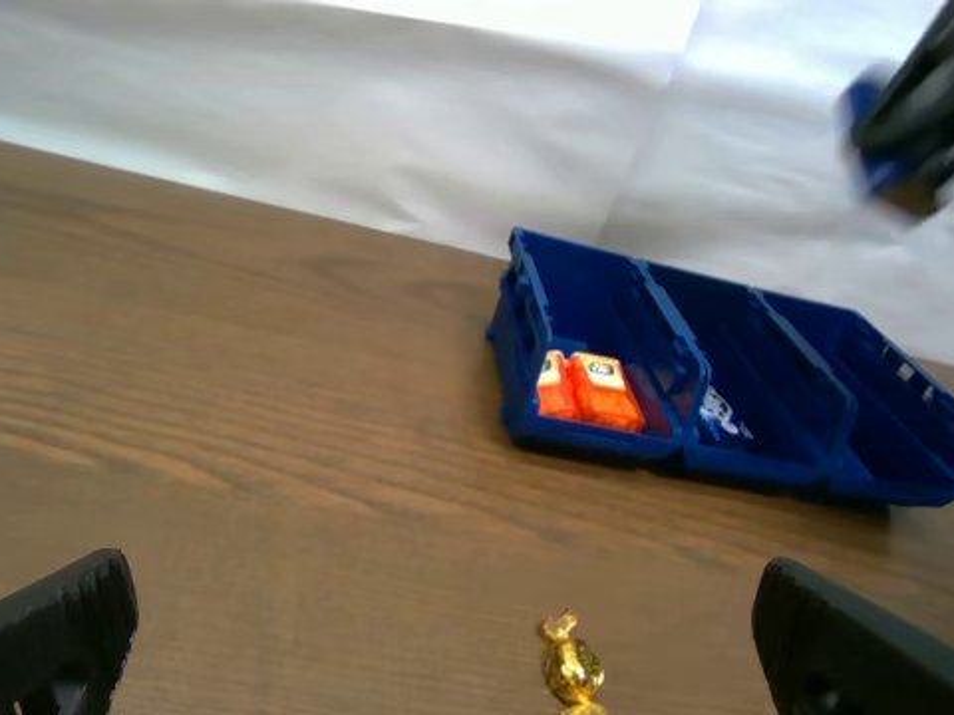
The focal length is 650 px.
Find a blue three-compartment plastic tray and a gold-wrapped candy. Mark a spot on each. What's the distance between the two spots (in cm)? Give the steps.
Blue three-compartment plastic tray: at (867, 437), depth ≈ 47.3 cm
Gold-wrapped candy: at (571, 664), depth ≈ 26.8 cm
Gap in the image plane ≈ 27.3 cm
Depth gap = 47.3 − 26.8 = 20.5 cm
Distance = √(gap in the image plane² + depth gap²) = √(27.3² + 20.5²) = 34.1 cm
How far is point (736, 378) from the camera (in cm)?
47.9
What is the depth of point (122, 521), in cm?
28.3
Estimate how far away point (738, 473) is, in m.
0.397
